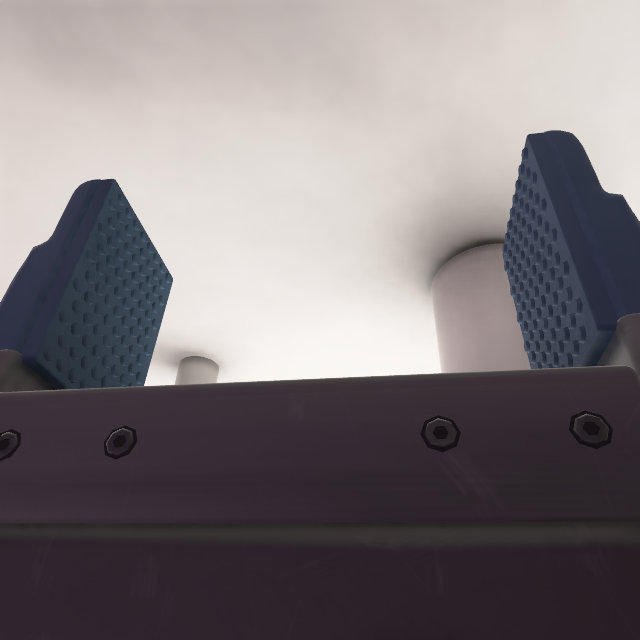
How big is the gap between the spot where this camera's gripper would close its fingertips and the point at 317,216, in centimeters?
7.7

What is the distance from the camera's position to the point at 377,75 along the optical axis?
156mm

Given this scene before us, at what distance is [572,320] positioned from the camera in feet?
0.280

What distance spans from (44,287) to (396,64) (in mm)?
120

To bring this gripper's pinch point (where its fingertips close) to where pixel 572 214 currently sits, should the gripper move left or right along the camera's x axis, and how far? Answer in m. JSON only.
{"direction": "right", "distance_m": 0.046}

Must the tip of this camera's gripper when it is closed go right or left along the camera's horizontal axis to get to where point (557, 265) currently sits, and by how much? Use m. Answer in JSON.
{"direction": "right", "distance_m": 0.044}

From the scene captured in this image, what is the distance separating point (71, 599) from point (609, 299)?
0.280ft

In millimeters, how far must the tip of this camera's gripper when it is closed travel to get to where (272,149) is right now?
64

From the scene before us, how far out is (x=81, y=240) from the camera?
10.8cm

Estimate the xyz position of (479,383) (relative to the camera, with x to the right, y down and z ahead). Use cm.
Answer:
(2.1, 0.8, 6.6)

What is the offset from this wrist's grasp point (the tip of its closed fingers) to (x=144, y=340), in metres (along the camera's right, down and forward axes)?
(-0.046, 0.032, 0.000)

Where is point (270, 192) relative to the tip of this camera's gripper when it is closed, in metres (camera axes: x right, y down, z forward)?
(-0.020, -0.024, 0.066)

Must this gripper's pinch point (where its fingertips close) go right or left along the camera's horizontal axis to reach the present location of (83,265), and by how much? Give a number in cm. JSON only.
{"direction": "left", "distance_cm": 5.1}

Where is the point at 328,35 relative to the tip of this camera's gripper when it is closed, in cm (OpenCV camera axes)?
(0.2, -5.8, 1.8)

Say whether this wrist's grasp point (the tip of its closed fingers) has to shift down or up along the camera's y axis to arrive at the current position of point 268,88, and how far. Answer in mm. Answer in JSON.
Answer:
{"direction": "up", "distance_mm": 49}

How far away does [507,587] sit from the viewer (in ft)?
0.167

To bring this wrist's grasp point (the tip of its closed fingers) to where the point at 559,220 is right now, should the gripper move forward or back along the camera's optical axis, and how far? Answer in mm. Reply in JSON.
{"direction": "back", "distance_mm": 38}

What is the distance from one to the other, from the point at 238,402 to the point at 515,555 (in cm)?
3.9

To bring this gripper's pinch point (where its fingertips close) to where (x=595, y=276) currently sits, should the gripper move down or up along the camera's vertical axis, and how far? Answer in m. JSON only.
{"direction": "down", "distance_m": 0.019}

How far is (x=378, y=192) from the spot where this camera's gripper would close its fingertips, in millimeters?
72
